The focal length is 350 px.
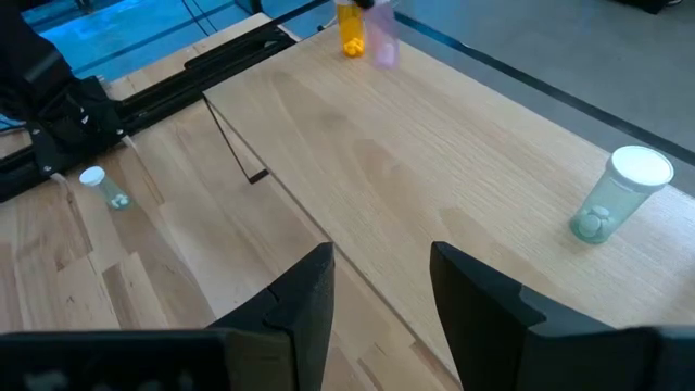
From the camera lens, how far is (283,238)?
1.352 ft

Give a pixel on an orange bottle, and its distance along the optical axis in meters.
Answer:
(350, 26), 0.341 meters

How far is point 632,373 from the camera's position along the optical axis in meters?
0.04

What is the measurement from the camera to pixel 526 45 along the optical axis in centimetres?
195.1

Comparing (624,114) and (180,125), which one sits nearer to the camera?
(180,125)

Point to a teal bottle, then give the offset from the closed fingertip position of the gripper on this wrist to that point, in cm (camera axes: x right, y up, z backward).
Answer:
(615, 194), offset (12.8, 2.0, -7.6)

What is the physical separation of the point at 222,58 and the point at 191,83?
7.1 cm

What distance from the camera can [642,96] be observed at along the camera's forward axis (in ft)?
5.37

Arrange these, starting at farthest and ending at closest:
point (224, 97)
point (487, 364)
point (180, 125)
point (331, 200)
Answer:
point (180, 125) > point (224, 97) > point (331, 200) > point (487, 364)

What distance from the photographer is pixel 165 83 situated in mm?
597

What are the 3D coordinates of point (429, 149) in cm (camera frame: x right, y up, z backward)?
(5.8, 3.7, -27.2)

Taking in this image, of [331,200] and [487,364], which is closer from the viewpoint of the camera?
[487,364]

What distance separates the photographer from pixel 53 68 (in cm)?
46.1

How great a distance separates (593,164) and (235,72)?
551mm

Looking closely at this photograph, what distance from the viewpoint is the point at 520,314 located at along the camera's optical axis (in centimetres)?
6.2

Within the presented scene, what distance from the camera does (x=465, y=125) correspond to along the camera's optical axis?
28.1 centimetres

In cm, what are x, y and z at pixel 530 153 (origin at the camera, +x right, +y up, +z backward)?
(13.0, 3.2, -25.9)

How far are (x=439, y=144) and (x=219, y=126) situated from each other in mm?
360
